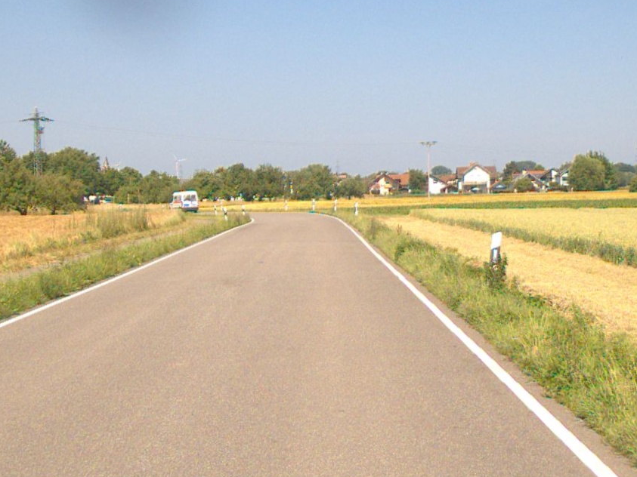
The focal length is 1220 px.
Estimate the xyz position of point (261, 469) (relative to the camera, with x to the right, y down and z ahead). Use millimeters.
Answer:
(-312, 1221, 6840)

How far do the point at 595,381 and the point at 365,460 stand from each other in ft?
8.99

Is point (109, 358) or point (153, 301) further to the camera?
point (153, 301)

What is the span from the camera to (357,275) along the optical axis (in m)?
22.6

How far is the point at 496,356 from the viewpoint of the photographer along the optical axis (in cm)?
1164

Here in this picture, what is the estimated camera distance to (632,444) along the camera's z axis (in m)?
7.34

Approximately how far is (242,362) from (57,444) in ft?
11.8

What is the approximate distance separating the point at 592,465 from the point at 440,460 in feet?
2.86

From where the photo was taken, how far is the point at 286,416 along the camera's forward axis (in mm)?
8392

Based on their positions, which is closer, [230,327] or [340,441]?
[340,441]

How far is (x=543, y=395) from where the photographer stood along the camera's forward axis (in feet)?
30.9

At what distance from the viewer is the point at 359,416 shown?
842cm

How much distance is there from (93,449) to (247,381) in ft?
8.52

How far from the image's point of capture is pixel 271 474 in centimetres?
679

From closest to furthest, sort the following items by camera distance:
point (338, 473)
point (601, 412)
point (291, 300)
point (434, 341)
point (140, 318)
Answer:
1. point (338, 473)
2. point (601, 412)
3. point (434, 341)
4. point (140, 318)
5. point (291, 300)

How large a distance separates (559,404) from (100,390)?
357 cm

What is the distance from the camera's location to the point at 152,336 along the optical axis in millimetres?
13558

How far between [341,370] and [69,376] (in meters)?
2.36

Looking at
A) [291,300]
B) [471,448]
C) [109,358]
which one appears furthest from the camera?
[291,300]

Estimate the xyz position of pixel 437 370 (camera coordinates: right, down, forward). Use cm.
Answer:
(104, 110, 1071)

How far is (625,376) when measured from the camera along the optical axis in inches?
326

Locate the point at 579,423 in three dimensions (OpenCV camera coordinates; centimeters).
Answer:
(177, 120, 829)

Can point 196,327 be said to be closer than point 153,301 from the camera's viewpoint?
Yes
